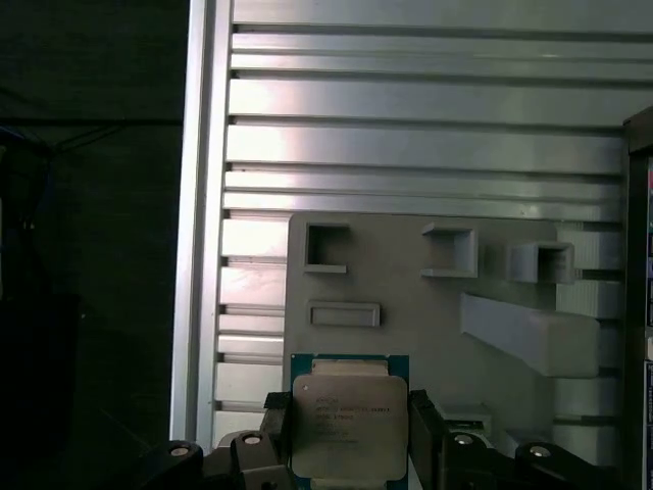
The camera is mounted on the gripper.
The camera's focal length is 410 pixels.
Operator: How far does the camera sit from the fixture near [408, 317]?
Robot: The distance from the camera to the fixture near [408, 317] is 12.8 in.
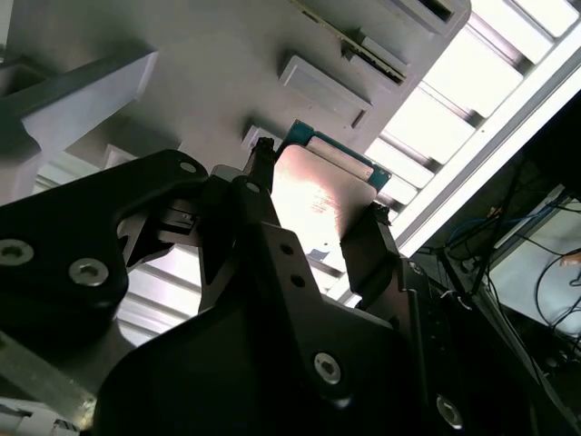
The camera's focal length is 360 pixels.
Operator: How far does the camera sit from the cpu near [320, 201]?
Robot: The distance from the camera to the cpu near [320, 201] is 5.7 in.
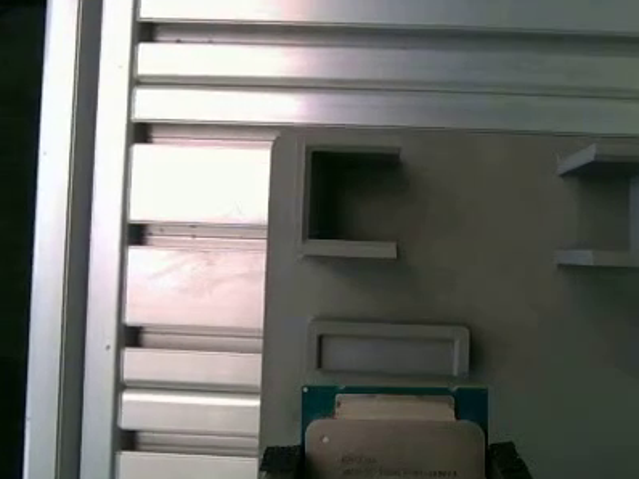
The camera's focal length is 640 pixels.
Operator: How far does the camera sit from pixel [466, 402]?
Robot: The distance from the camera to pixel [466, 402] is 6.3 in.
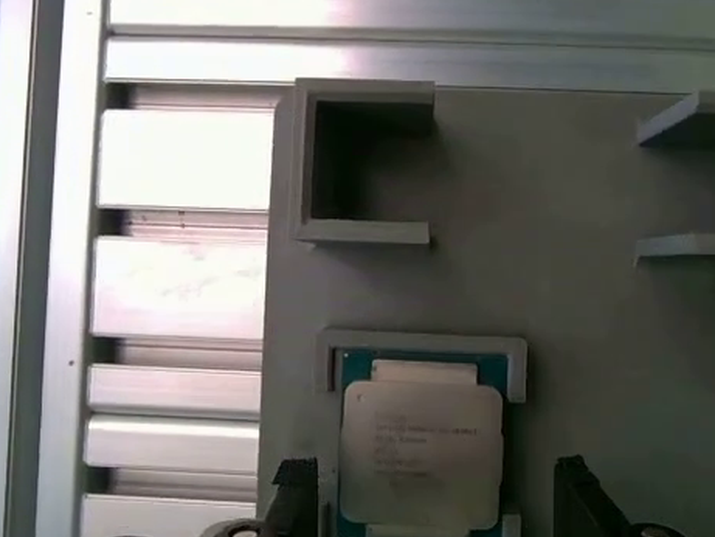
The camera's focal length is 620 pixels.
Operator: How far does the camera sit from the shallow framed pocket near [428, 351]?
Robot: The distance from the camera to the shallow framed pocket near [428, 351] is 6.7 in.
